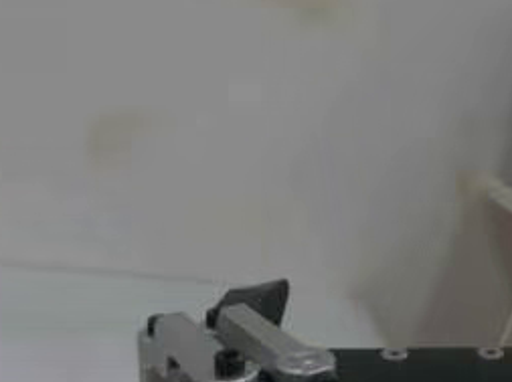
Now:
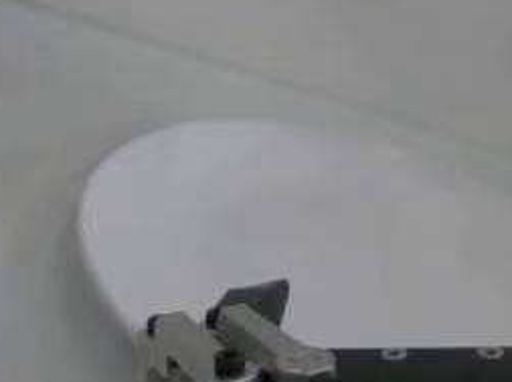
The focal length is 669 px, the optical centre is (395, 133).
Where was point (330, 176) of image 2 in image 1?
out of view
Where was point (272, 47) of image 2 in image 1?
[9, 231]
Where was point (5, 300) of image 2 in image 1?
out of view
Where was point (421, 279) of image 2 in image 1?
out of view
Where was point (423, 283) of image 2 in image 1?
out of view
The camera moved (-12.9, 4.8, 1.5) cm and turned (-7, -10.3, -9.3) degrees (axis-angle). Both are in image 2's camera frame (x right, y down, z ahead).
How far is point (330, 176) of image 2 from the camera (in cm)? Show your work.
In image 1: out of view, so can't triangulate
Estimated depth ≈ 47.7 cm
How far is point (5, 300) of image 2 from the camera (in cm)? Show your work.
In image 1: out of view, so can't triangulate
Estimated depth ≈ 27.6 cm
